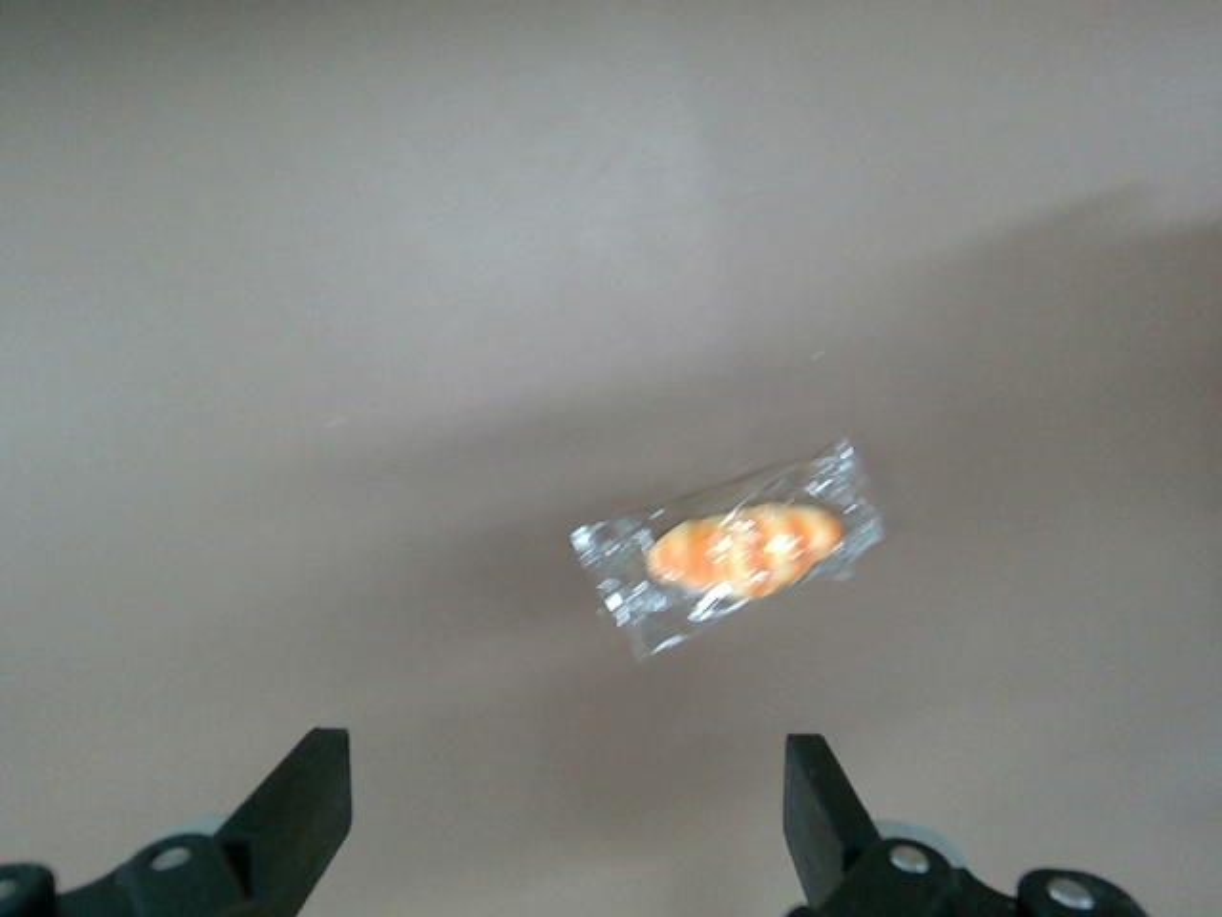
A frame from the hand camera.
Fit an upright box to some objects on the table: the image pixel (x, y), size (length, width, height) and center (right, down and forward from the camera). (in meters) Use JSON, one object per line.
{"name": "plastic wrapped bread", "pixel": [665, 572], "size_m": [0.209, 0.104, 0.026], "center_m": [0.089, 0.066, 0.524]}

